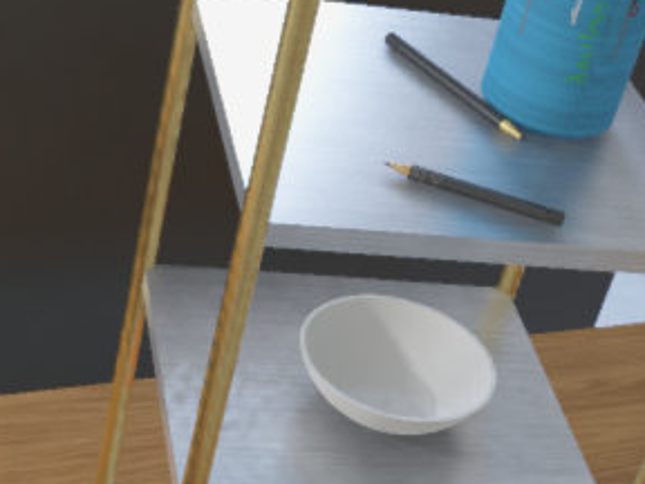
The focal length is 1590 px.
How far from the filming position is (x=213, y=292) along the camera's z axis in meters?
1.101

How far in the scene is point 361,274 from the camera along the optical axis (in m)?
1.568

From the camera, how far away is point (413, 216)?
825mm

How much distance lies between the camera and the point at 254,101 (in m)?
0.891

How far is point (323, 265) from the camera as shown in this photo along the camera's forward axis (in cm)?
153.9

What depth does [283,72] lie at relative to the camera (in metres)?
0.737

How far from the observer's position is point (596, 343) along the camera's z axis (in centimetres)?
156.1
